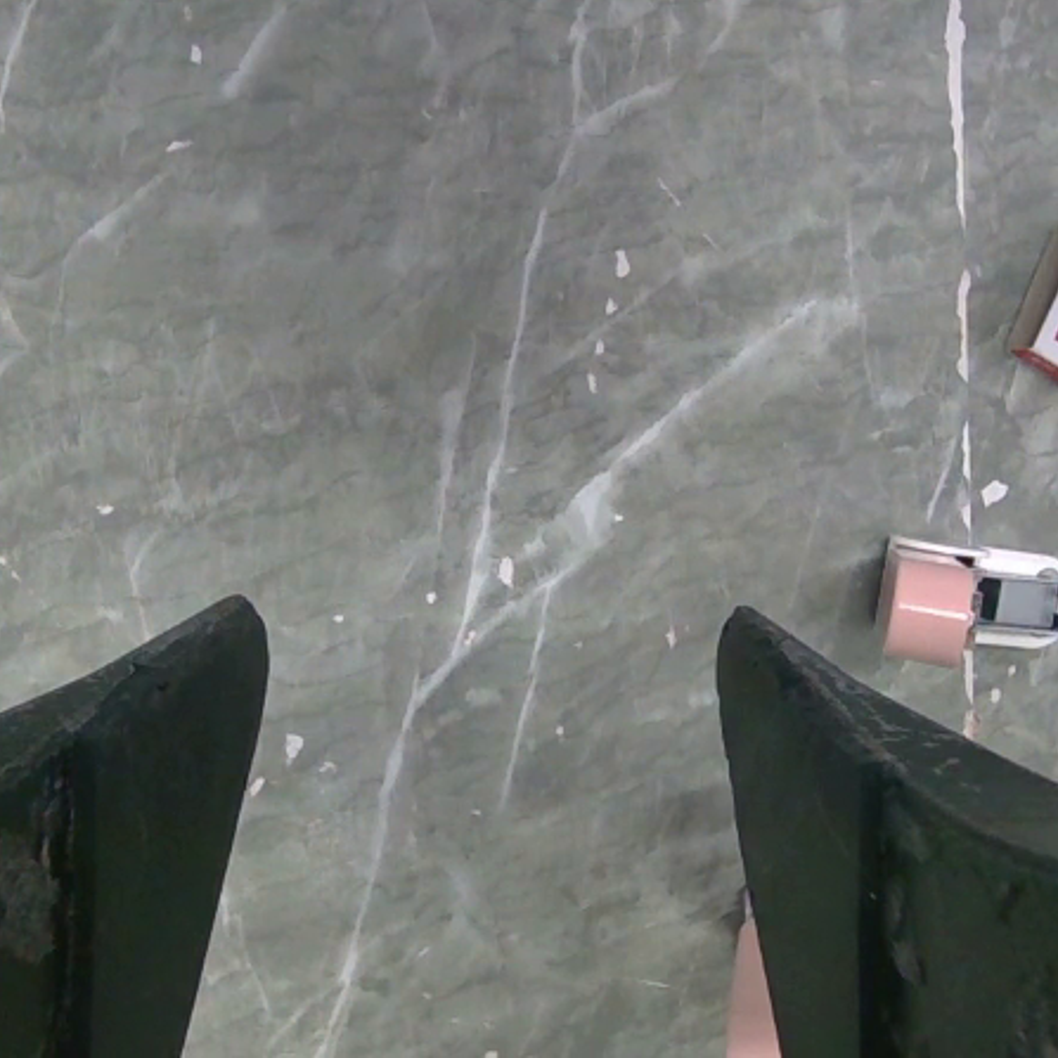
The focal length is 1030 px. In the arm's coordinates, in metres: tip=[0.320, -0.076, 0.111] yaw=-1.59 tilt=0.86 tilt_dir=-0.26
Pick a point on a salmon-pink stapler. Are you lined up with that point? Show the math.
Salmon-pink stapler: at (947, 607)
Spot straight below the gripper: (395, 541)
Error right in the image ≈ 0.106 m
Error up in the image ≈ -0.009 m
Image right, in the arm's axes = (cos(yaw), sin(yaw)) = (cos(-1.59), sin(-1.59)) = (-0.019, -1.000)
Image up, in the arm's axes = (-sin(yaw), cos(yaw)) = (1.000, -0.019)
Move = error right * image right + error up * image up = 0.106 * (-0.019, -1.000) + (-0.009) * (1.000, -0.019) = (-0.011, -0.106) m
Goal = tip + move = (0.320, -0.076) + (-0.011, -0.106) = (0.309, -0.182) m
Length of the move = sqrt((-0.011)^2 + (-0.106)^2) = 0.107 m
Lined up (within 0.02 m)? 0.107 >= 0.02, so no
